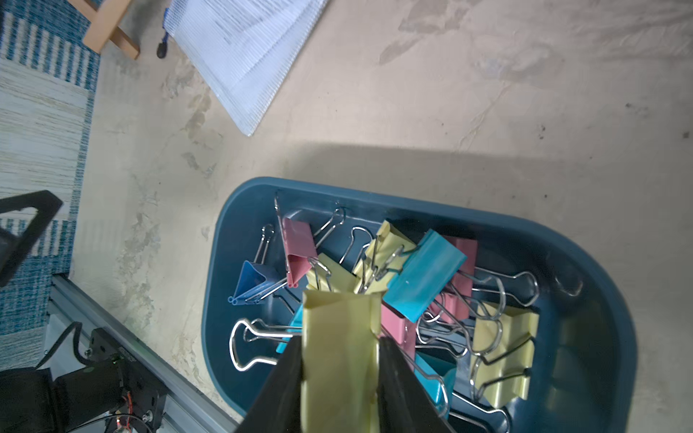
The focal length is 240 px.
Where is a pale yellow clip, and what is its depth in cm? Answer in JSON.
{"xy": [354, 399], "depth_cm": 7.4}
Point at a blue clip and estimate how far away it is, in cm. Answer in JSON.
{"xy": [434, 262], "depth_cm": 14.8}
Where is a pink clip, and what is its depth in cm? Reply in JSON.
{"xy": [299, 245], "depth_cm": 20.1}
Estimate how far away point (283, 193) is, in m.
0.186
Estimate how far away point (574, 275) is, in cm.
11.1
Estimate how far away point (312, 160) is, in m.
0.242
